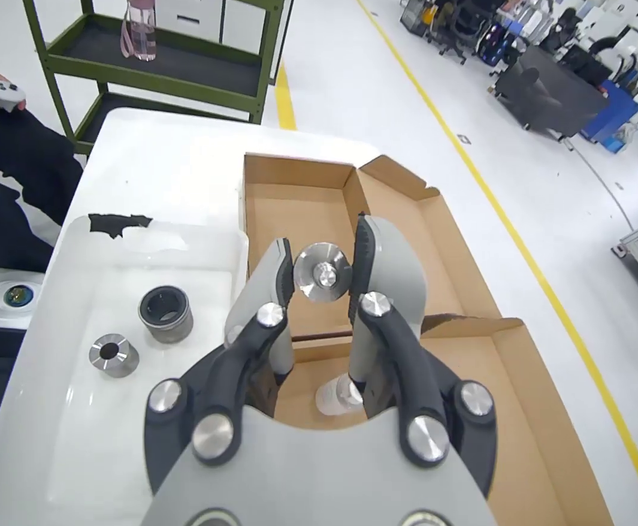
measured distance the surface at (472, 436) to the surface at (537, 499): 491 millimeters
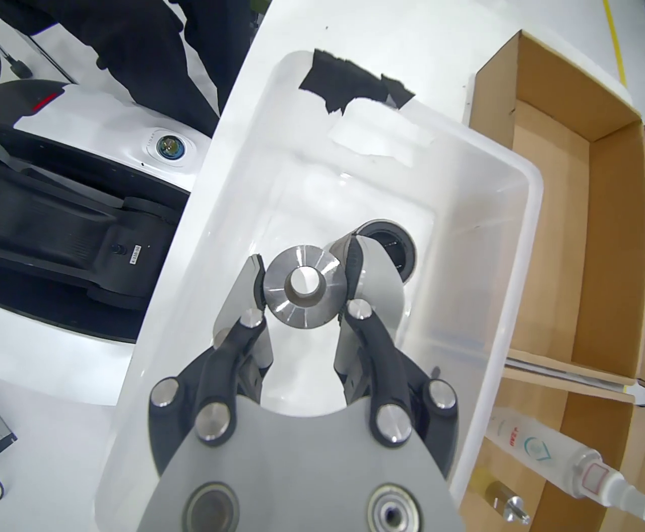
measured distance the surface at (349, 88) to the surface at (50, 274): 648 millimeters
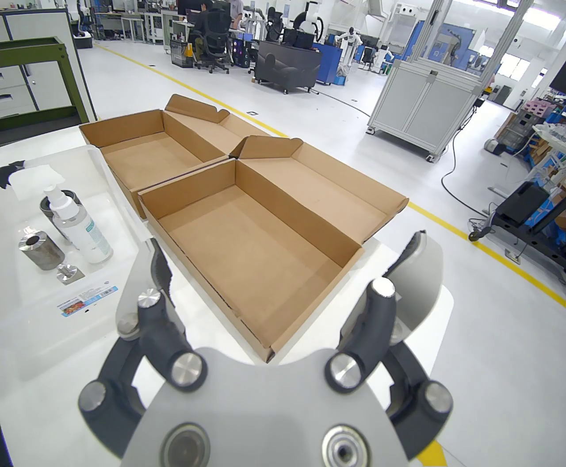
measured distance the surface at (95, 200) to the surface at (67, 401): 350 millimeters
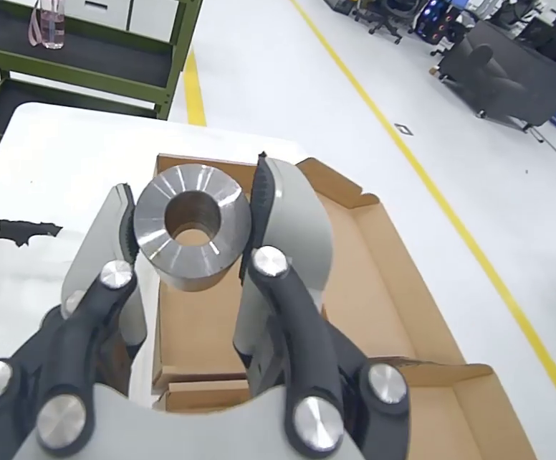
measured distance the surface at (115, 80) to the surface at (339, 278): 814 millimeters
